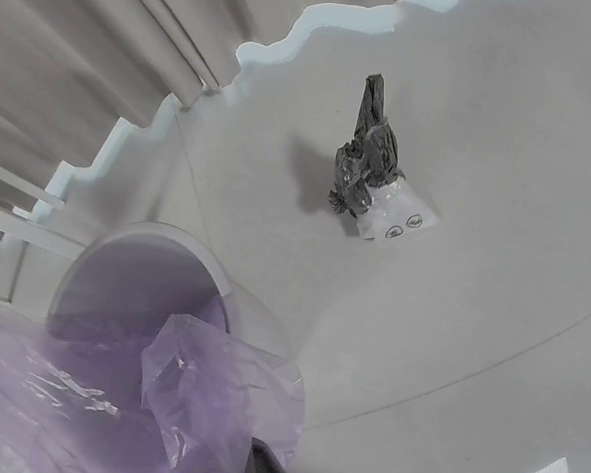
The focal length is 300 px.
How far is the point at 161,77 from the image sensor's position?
555 millimetres

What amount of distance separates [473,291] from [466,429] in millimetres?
178

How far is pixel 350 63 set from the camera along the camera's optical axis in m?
0.587

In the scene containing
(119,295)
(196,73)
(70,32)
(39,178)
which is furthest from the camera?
(39,178)

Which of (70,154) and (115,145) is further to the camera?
(115,145)

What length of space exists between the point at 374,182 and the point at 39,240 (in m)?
0.451

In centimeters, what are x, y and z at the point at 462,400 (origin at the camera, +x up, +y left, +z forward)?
(-19.8, -22.5, 33.8)

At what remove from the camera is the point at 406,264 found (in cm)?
42.0

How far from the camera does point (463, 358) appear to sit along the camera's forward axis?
1.175ft

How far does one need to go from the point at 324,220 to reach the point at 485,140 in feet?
0.974

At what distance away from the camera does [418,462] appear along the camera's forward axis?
31.9 cm

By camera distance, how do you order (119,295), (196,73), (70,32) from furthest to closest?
1. (196,73)
2. (70,32)
3. (119,295)

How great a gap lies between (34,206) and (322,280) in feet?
2.697

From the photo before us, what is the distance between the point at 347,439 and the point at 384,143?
0.359 meters

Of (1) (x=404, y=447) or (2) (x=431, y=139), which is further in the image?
(2) (x=431, y=139)

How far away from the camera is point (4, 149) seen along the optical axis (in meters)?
0.543

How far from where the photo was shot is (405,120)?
0.508 meters

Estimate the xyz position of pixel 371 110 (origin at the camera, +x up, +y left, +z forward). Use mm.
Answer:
(138, -86, 329)

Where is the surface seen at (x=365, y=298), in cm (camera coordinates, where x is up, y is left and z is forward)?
(-8.3, -9.8, 41.5)

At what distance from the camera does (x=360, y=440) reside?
344 millimetres

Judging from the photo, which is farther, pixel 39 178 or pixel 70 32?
pixel 39 178

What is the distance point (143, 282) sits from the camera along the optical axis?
1.020ft

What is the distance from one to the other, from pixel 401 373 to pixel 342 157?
11.05 inches
